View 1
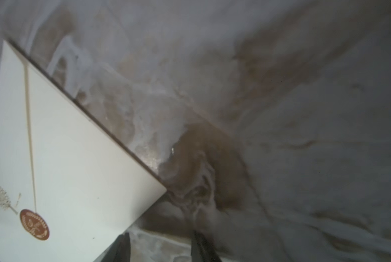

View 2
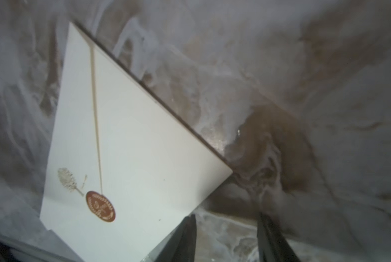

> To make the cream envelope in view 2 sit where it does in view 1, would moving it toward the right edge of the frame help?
no
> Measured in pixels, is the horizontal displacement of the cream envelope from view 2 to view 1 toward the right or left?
left
